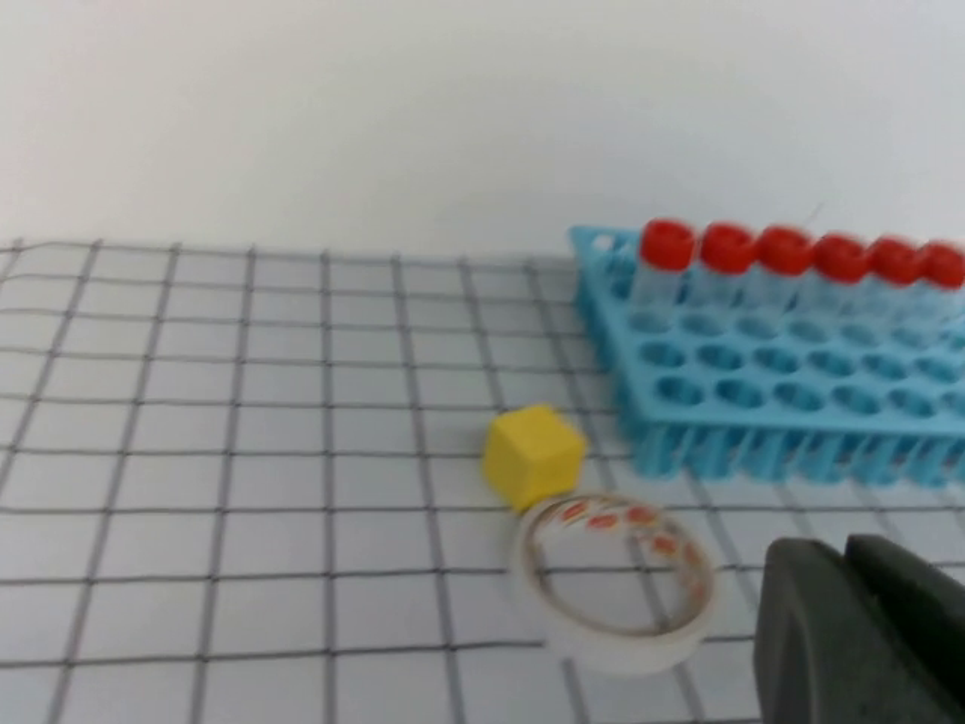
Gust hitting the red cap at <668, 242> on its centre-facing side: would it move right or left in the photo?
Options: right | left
right
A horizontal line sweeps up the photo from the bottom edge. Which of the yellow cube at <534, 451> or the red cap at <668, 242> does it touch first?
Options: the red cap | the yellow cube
the yellow cube
